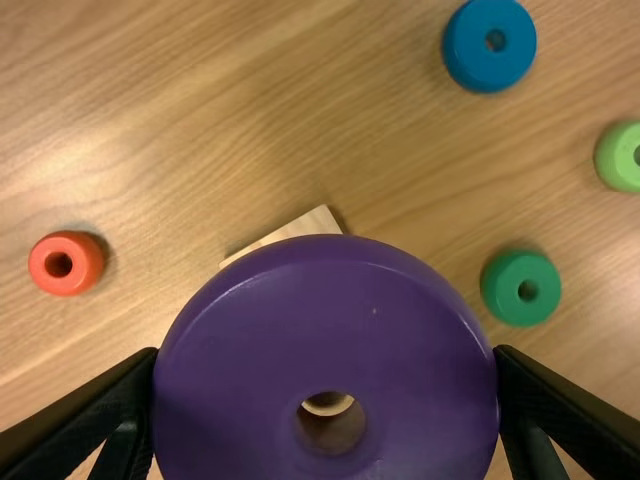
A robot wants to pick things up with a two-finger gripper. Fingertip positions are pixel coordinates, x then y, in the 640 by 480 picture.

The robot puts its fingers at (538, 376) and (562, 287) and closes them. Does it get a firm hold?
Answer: No

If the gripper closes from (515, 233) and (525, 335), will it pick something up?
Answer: Yes

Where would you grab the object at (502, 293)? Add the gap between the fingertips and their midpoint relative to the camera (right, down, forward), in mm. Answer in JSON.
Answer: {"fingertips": [[500, 335], [528, 238]], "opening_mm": 78, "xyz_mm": [147, 38, 299]}

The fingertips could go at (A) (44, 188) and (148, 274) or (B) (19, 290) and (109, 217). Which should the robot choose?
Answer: B

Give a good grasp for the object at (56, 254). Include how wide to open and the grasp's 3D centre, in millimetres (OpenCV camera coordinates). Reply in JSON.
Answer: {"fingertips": [[62, 215], [84, 308]], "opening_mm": 65, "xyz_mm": [-171, 17, 265]}

